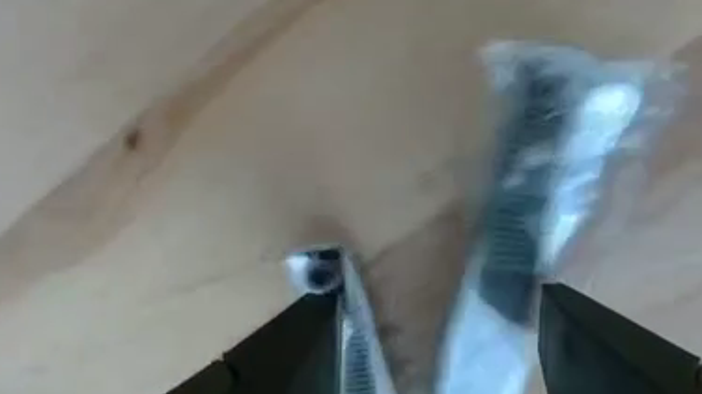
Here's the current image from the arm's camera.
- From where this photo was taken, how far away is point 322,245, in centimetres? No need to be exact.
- 11 cm.
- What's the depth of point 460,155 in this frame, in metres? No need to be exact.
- 0.10 m.
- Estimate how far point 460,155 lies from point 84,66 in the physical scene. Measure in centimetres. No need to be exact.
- 6 cm.
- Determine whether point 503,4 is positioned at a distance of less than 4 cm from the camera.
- No.
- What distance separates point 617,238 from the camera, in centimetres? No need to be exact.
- 11 cm.
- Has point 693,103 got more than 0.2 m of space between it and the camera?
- No.
